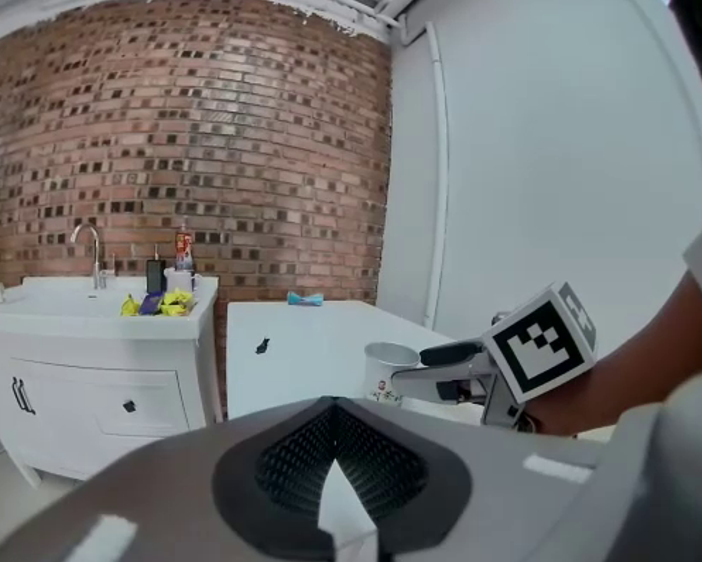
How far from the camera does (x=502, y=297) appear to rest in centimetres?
64.3

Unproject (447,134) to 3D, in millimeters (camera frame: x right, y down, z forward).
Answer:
(425, -637, 798)

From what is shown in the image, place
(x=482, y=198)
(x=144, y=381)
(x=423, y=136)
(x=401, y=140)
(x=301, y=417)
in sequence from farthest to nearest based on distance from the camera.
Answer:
(x=401, y=140) → (x=423, y=136) → (x=482, y=198) → (x=144, y=381) → (x=301, y=417)

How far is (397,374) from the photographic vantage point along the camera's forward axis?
0.230 metres

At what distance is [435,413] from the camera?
0.892ft

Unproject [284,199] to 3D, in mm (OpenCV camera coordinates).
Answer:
(-295, -371, 904)

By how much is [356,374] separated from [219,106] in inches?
45.45

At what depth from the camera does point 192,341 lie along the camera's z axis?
40.4 cm

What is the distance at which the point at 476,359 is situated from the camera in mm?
177

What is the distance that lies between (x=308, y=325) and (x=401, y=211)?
78.3 cm

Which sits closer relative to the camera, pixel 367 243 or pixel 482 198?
pixel 482 198

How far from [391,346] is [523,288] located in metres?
0.569

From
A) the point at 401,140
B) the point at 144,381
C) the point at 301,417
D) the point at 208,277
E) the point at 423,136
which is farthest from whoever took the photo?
the point at 401,140

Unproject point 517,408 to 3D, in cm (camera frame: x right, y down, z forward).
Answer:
(13.2, 9.7, 12.8)

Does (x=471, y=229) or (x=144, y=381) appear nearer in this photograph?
(x=144, y=381)

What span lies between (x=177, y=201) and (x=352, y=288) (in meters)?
0.926

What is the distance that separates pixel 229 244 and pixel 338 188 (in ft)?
1.917

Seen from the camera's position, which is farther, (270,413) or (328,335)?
(328,335)

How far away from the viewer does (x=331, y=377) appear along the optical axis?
34.6 centimetres

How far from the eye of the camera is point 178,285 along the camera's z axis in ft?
1.947

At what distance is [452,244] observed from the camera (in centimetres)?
81.7

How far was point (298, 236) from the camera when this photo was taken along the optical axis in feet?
3.157

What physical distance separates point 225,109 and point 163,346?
0.981 metres
